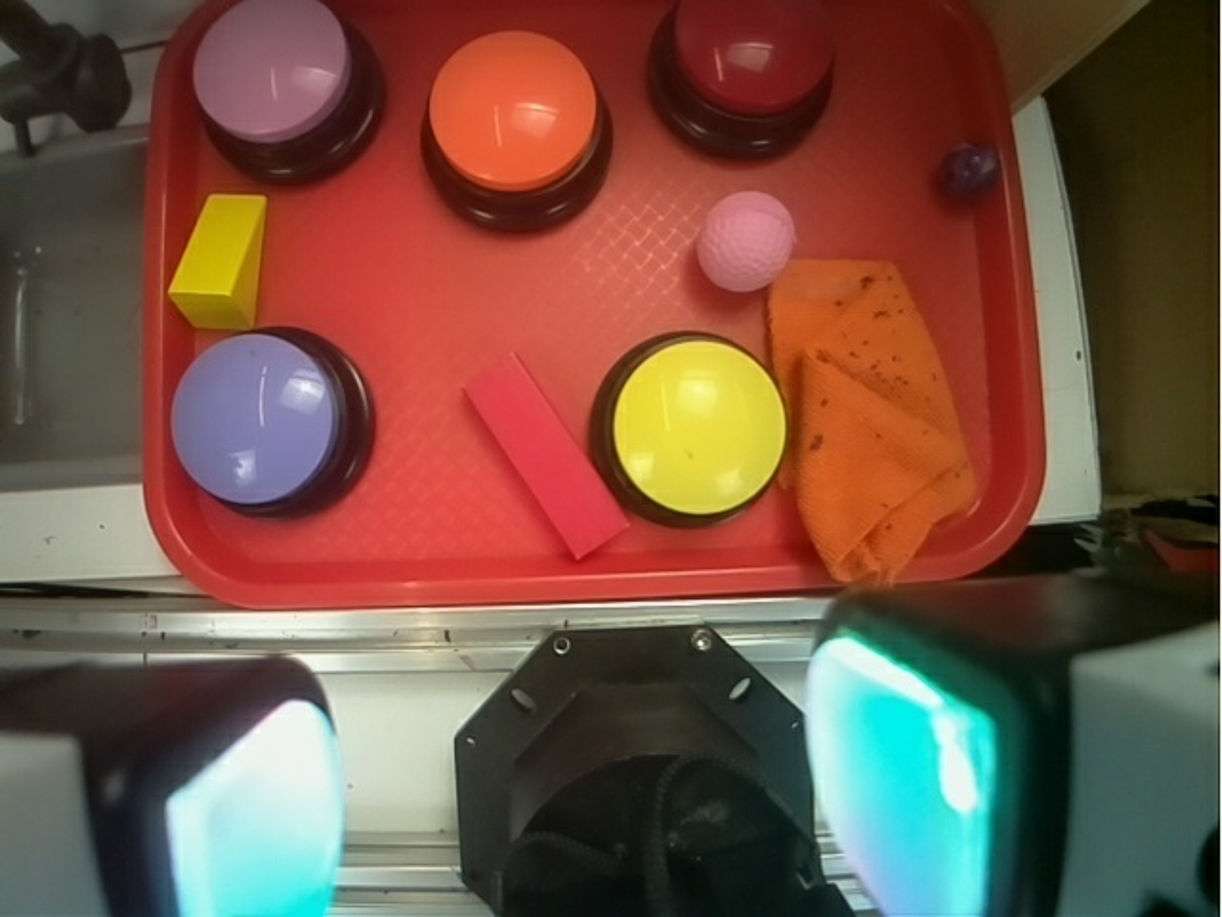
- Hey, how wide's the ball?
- Roughly 1.5 inches
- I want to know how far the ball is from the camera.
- Roughly 10.0 inches
